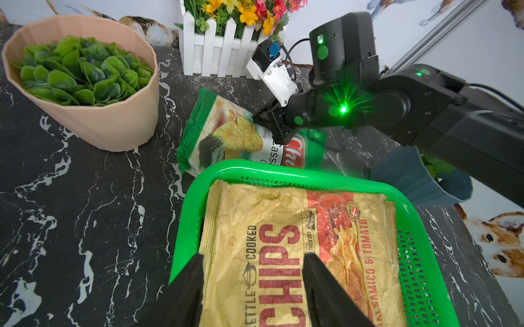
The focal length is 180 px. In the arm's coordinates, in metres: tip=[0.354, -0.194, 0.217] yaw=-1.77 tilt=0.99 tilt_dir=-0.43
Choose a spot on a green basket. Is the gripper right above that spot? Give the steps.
Green basket: at (283, 171)
Going straight down, the gripper lands at: (216, 263)
Offset right in the image: about 0.077 m
Offset up in the image: about 0.105 m
Image right, in the arm's axes = (cos(yaw), sin(yaw)) = (cos(-1.77), sin(-1.77)) = (-0.198, -0.980)
Image up, in the arm's axes = (-sin(yaw), cos(yaw)) = (0.980, -0.198)
Move = offset right * image right + offset up * image up = 0.077 * (-0.198, -0.980) + 0.105 * (0.980, -0.198) = (0.088, -0.096) m
Goal = tip + move = (0.354, -0.194) + (0.088, -0.096) = (0.442, -0.290) m
Distance to move = sqrt(0.088^2 + (-0.096)^2) = 0.130 m
Lined up (within 0.02 m)? 0.130 >= 0.02, so no
